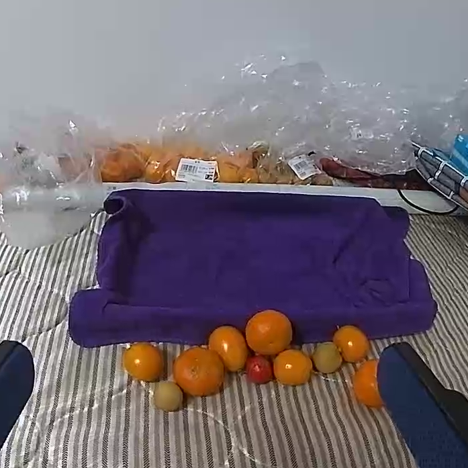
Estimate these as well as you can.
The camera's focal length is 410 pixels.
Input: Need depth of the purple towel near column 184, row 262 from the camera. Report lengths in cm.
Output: ~46.4 centimetres
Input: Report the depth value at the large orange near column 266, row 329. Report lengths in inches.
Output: ~13.3 inches
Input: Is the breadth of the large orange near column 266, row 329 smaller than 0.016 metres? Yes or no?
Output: no
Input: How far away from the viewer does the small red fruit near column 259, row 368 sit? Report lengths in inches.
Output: ~13.2 inches
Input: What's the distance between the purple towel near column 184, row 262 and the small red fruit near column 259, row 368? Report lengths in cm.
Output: ~16.7 centimetres
